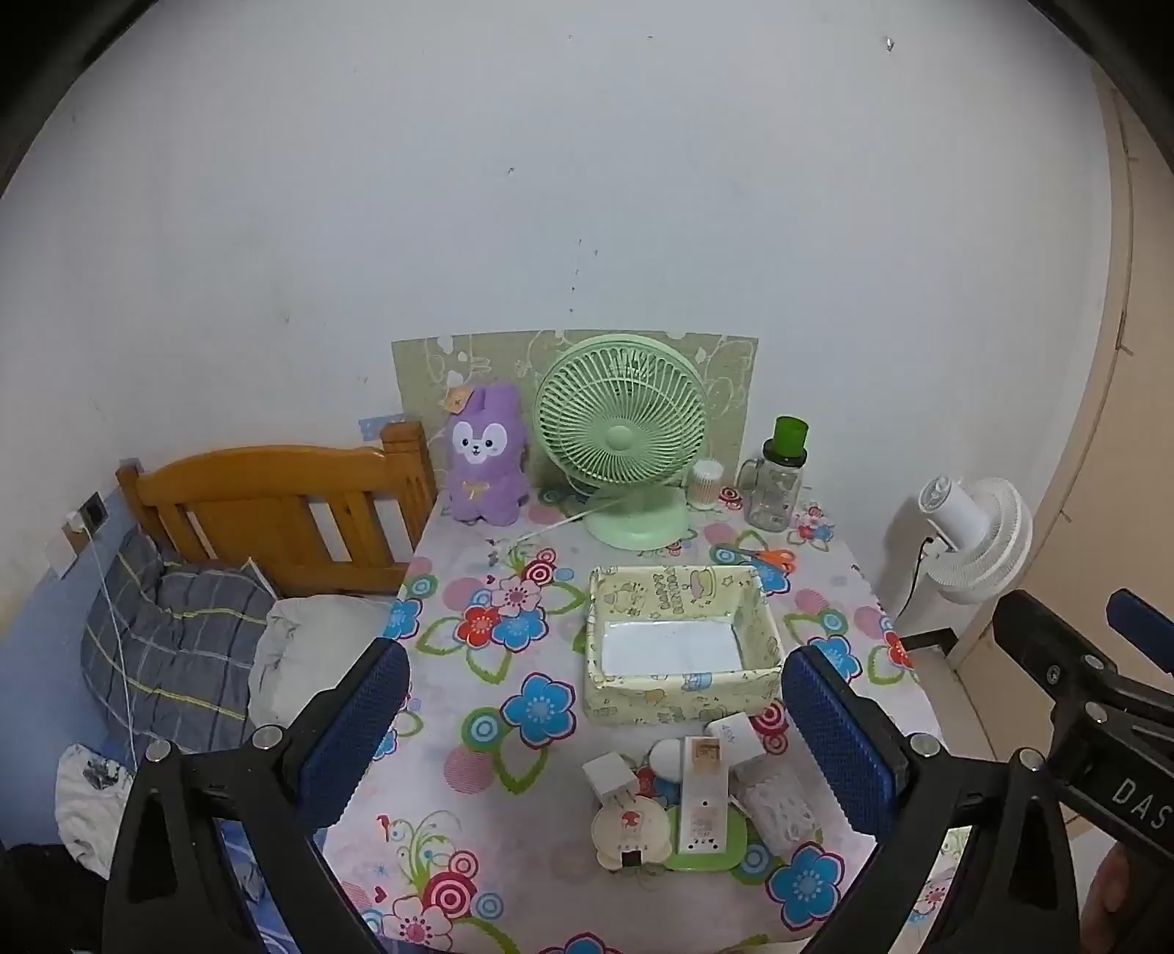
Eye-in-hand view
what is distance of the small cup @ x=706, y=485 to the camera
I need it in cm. The depth is 72.9 centimeters.
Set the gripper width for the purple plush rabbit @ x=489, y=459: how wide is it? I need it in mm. About 123 millimeters, judging by the image.
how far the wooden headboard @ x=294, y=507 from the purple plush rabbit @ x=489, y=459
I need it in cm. They're about 47.5 centimeters apart.
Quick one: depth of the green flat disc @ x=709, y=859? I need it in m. 0.317 meters or so.
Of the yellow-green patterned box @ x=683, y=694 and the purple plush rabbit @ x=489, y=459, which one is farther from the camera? The purple plush rabbit, by depth.
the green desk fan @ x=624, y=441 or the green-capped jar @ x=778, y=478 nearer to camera Should be the green desk fan.
